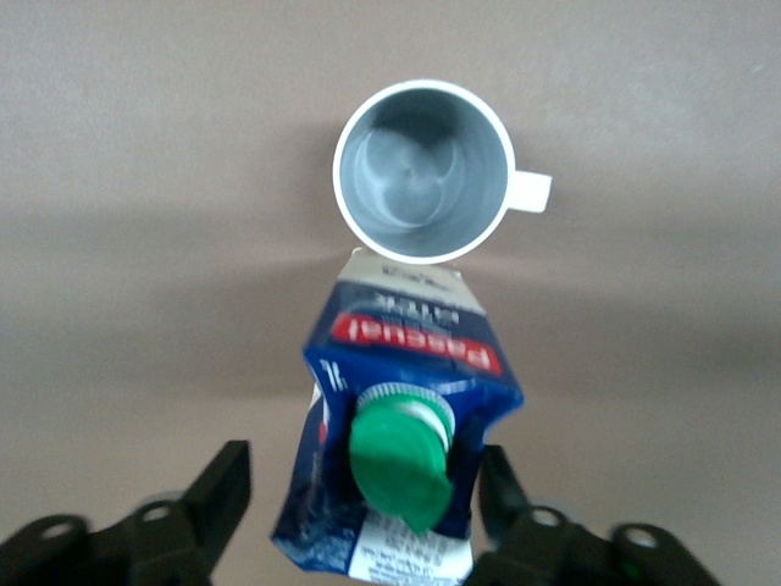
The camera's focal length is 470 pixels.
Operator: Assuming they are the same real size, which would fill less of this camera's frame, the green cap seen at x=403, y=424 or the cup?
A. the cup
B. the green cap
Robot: A.
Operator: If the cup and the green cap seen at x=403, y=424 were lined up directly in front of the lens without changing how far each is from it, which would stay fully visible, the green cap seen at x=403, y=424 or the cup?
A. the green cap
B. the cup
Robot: A.
